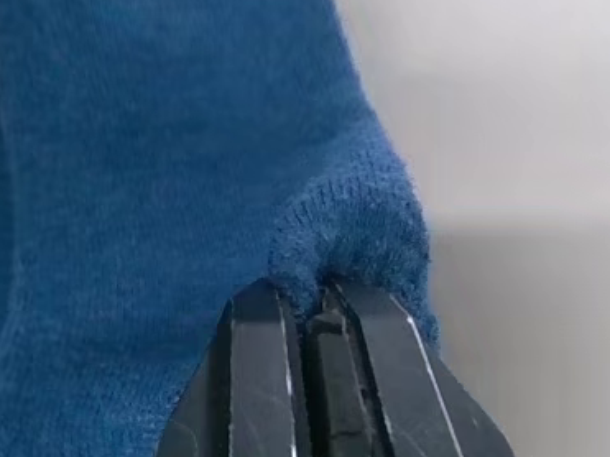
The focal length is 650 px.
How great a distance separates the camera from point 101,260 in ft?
0.35

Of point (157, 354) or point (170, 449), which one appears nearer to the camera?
point (170, 449)

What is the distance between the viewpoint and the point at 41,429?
9.2cm

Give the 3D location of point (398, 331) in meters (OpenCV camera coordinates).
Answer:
(0.010, 0.011, 0.074)

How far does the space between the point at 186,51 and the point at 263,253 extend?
48 mm

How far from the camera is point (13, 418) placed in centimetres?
9.3

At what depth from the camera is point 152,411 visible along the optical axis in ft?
0.31

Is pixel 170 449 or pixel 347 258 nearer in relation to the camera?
pixel 170 449

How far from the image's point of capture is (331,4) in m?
0.14

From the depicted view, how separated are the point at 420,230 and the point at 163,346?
0.144 feet

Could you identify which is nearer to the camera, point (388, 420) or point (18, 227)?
point (388, 420)

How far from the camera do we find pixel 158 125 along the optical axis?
0.12 metres

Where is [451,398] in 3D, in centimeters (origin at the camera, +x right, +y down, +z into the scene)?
(1.5, 1.7, 6.7)

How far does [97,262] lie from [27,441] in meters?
0.03

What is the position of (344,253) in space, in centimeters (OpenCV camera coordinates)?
(0.5, 0.4, 9.4)

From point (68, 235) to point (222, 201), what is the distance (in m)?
0.03

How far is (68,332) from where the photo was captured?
101 millimetres

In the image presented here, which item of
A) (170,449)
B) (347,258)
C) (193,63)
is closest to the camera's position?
(170,449)

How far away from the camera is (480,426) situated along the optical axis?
66mm

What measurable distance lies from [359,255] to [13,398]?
57mm

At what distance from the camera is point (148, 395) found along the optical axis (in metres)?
0.10

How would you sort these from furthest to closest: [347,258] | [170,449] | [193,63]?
[193,63] > [347,258] > [170,449]

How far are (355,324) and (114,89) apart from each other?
74 millimetres
